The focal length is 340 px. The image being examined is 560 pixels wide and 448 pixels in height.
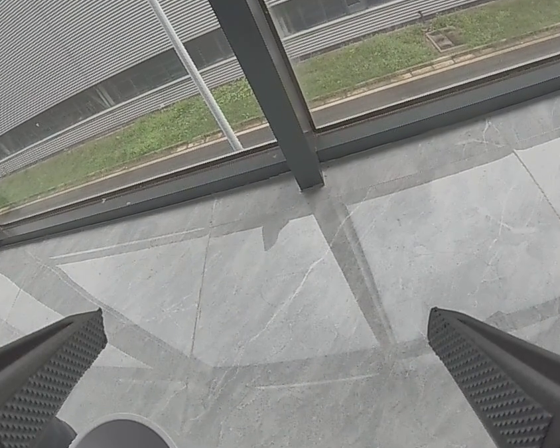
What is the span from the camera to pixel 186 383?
2.262 feet

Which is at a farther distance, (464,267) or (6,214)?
(6,214)

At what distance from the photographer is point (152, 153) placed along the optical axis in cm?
96.4

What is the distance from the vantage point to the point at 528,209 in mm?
632

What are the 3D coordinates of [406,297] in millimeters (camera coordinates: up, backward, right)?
(-144, -644, 239)

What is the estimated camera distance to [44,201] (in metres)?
1.128

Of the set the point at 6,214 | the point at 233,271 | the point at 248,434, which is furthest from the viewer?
the point at 6,214

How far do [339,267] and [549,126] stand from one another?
635mm

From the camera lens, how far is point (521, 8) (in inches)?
24.62

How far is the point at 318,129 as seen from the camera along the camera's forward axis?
89.9cm

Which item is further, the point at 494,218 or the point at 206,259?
the point at 206,259

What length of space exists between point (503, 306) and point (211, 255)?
0.659 meters

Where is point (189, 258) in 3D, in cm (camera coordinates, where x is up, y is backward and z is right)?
(-9.6, -90.2, -23.8)

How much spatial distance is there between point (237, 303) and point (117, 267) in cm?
43.4

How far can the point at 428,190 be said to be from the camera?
0.759 m

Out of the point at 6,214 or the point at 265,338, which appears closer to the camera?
the point at 265,338

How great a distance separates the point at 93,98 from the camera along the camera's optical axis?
79.5cm

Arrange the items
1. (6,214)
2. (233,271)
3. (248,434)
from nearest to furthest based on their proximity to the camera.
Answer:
(248,434) < (233,271) < (6,214)

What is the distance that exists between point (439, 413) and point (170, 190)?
88.2 cm

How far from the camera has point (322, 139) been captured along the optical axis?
90.2 cm

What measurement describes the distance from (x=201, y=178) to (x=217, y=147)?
113mm

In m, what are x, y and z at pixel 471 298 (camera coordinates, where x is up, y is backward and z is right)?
(-0.148, -0.593, 0.347)
